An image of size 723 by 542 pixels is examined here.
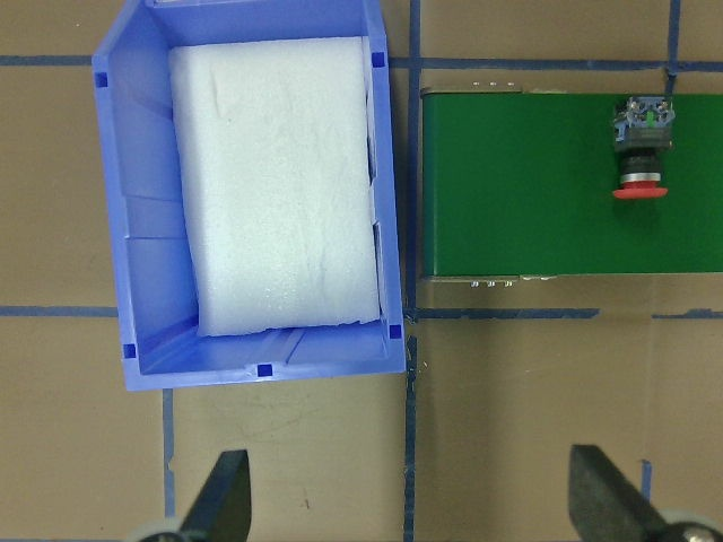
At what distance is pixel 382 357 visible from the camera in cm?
37.9

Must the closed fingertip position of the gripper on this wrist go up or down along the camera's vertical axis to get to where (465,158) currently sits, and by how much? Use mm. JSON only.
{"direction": "up", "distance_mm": 152}

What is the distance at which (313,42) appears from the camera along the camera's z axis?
0.462m

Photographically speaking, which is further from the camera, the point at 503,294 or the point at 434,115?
the point at 503,294

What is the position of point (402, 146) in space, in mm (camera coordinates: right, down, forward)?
(36, -121, 499)

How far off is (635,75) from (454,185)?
226 millimetres

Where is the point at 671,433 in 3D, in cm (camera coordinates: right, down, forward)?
(30.8, 16.1, 52.4)

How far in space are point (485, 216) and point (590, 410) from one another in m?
0.239

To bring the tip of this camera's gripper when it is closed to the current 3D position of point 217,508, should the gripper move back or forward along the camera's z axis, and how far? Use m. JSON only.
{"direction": "back", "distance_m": 0.045}

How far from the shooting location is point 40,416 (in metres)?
0.516

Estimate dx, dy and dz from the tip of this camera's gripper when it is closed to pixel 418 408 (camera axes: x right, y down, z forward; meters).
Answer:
(0.041, 0.077, 0.359)

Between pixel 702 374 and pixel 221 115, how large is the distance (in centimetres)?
52.4

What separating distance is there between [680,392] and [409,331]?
27.8cm

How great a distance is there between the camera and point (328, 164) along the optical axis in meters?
0.467

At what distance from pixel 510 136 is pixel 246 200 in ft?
0.763

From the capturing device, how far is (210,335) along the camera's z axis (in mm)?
479

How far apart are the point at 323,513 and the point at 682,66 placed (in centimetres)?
55.8

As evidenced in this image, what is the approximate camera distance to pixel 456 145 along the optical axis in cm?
42.9

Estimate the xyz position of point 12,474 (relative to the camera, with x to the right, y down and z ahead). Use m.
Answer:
(-0.351, 0.202, 0.520)

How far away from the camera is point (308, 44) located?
18.19 inches

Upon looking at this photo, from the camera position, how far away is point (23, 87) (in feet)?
1.610

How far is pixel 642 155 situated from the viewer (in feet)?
1.392

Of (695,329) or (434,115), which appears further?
(695,329)

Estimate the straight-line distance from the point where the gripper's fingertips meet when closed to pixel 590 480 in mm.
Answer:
53

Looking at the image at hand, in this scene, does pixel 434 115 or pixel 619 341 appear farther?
pixel 619 341
